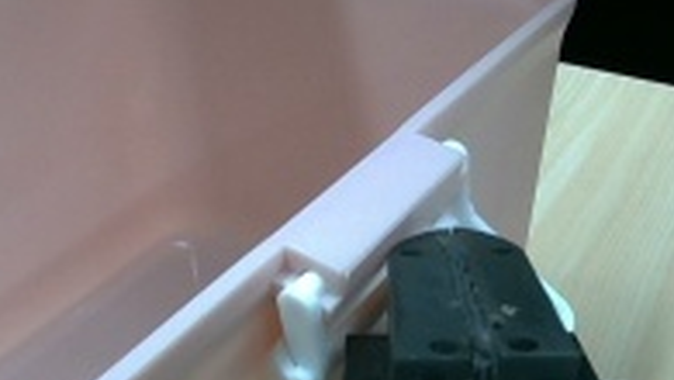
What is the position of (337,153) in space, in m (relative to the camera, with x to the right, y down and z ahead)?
(0.000, -0.012, 0.254)

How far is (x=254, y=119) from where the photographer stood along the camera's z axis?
268 millimetres

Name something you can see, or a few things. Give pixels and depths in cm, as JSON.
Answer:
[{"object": "white latch", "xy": [323, 302], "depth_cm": 7.8}]

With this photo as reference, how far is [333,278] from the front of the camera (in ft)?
0.26

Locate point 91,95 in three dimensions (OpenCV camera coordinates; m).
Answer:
(-0.081, -0.031, 0.257)

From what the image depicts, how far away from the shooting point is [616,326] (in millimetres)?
256

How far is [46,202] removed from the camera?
0.832 feet

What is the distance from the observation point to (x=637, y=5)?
2.732 ft

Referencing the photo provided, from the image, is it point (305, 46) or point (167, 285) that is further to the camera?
point (167, 285)

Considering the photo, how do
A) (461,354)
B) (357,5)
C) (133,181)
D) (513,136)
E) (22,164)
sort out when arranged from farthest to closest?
(133,181) > (22,164) > (357,5) > (513,136) > (461,354)

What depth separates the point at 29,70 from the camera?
236 millimetres

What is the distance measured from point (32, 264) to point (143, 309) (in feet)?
0.13

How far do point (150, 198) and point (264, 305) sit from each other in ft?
0.71

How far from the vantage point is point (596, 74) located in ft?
1.39

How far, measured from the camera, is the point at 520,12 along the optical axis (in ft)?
0.62

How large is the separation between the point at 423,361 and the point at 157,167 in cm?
22.8

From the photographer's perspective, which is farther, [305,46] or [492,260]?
[305,46]
